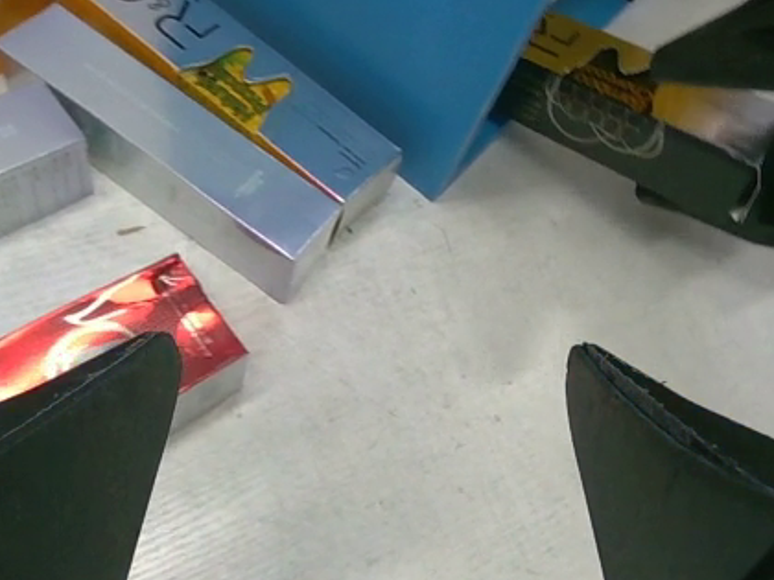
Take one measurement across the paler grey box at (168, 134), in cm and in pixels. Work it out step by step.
True size ≈ 5.3 cm
Edges: (128, 190), (193, 101)
Size in pixels = √((193 − 128)² + (190 − 101)²) = 110 px
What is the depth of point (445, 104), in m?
0.339
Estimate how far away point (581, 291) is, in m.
0.390
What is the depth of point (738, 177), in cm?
35.0
